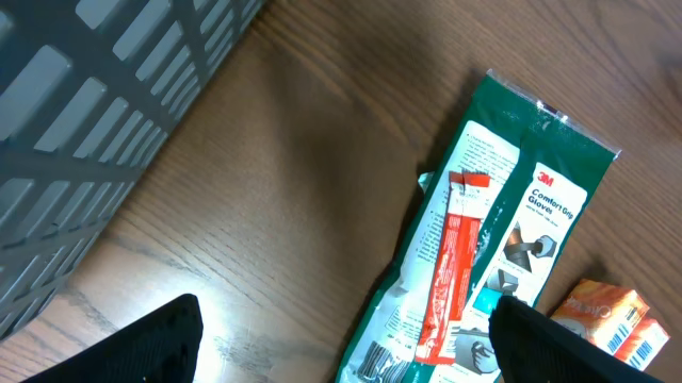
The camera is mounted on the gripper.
Could you estimate how far the package @ (x=519, y=144) is from the camera? Give it in inches. Round it. Return JSON. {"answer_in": 11}
Which direction and how far sideways to align the fingertips with the package @ (x=519, y=144)? Give it in inches. Round it. Return JSON. Positive means left. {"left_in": -6}
